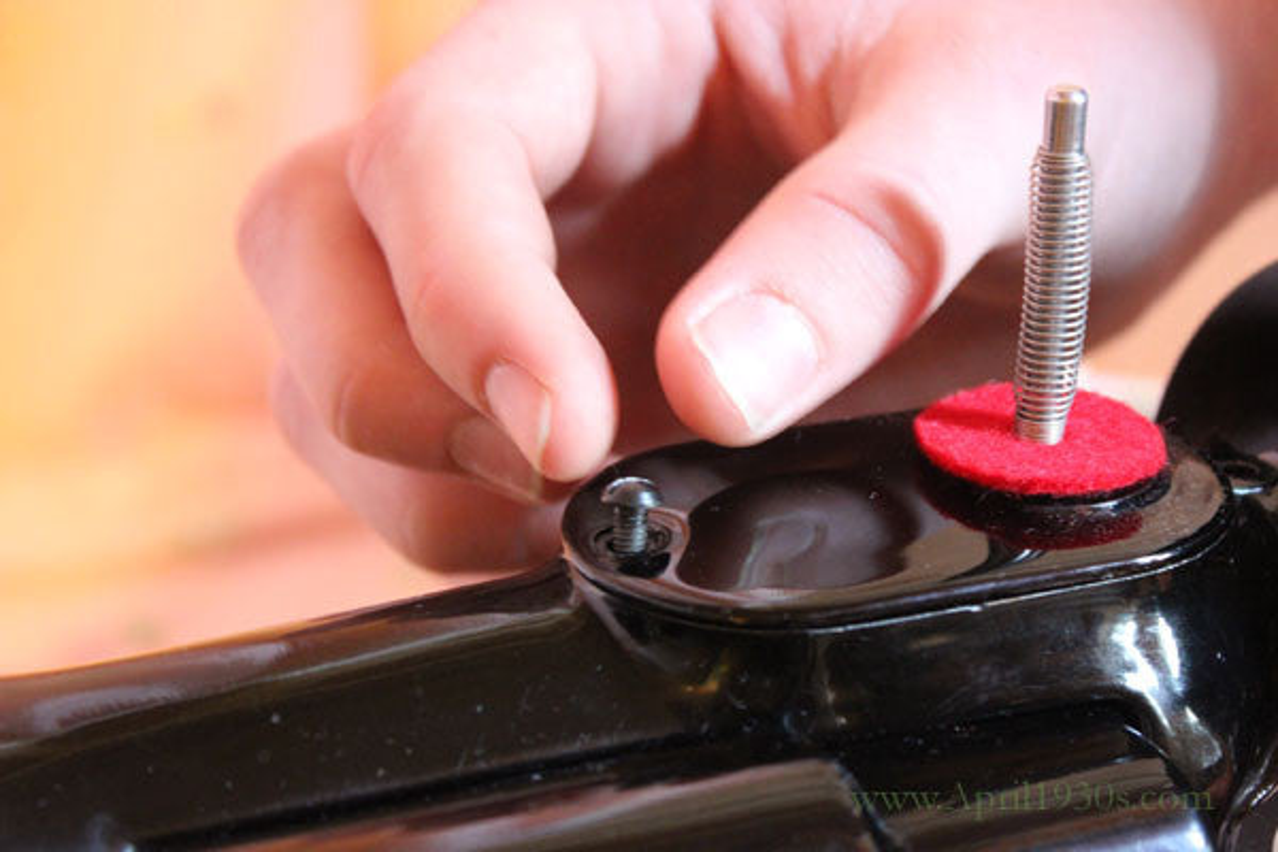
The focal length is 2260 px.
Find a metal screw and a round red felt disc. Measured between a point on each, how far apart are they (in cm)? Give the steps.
Metal screw: pixel (1055, 273), depth: about 22.4 cm
Round red felt disc: pixel (1038, 465), depth: about 22.4 cm
Gap in the image plane: about 1.9 cm
Depth gap = 22.4 - 22.4 = 0.0 cm
Distance = sqrt(gap in the image plane^2 + depth gap^2) = sqrt(1.9^2 + 0.0^2) = 1.9 cm
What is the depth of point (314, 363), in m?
0.305
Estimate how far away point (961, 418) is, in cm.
23.5
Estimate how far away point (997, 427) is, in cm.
23.4
